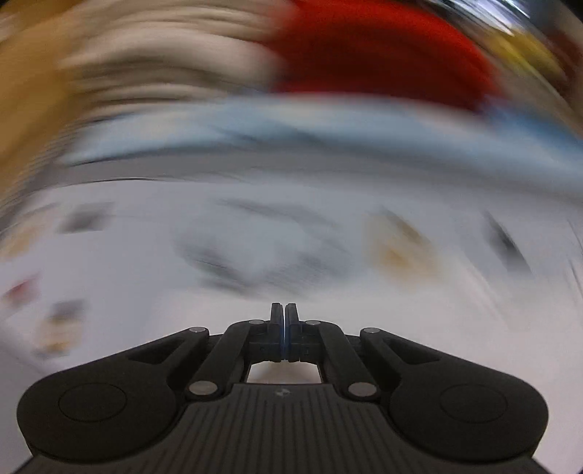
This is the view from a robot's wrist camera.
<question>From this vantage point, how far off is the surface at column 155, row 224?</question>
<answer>275 mm.</answer>
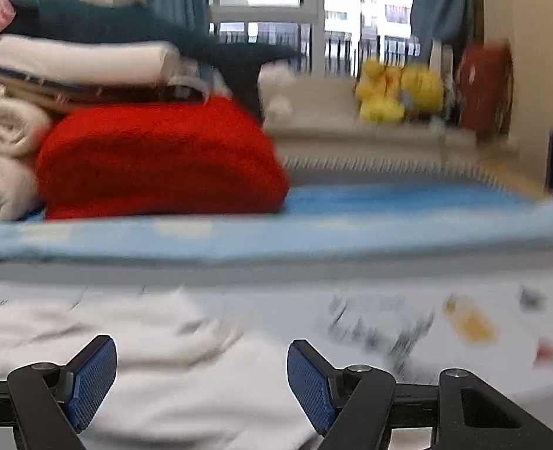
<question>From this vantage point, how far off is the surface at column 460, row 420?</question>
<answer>70 mm.</answer>
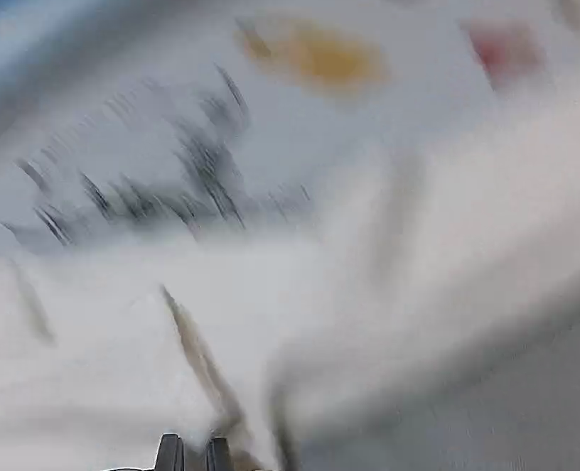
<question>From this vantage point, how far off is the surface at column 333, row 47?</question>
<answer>400 mm.</answer>
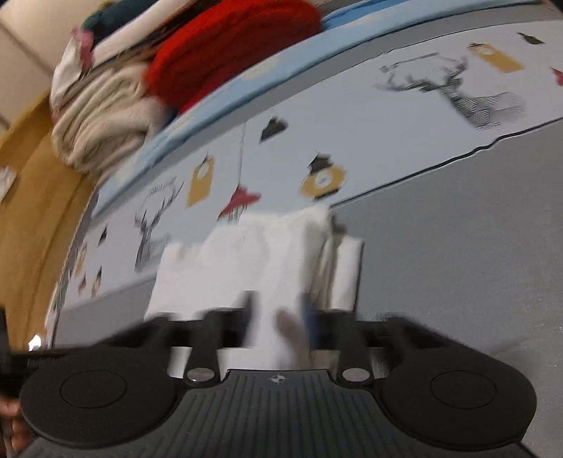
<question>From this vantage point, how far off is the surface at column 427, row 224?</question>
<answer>224 mm.</answer>
